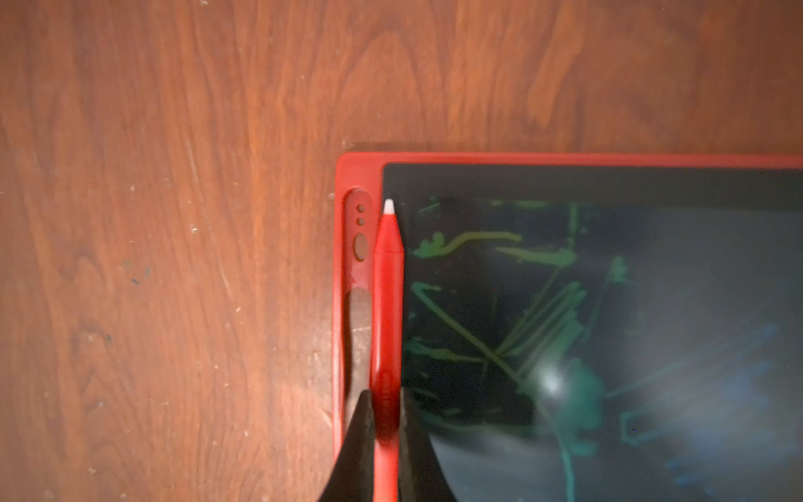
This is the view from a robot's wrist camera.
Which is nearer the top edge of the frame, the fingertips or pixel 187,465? the fingertips
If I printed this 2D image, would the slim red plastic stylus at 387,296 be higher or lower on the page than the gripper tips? higher
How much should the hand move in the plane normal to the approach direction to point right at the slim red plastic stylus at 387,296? left by 1 mm and up by 37 mm
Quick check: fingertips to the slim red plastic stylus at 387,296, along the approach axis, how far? 7 mm
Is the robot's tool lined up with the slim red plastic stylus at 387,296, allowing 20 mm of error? nope
